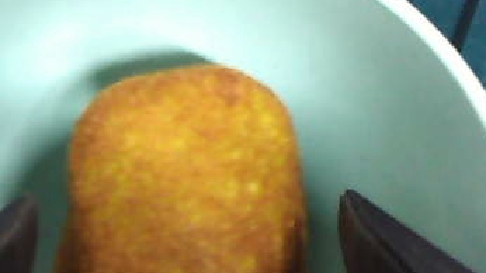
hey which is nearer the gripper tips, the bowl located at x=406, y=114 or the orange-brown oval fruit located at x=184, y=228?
the orange-brown oval fruit
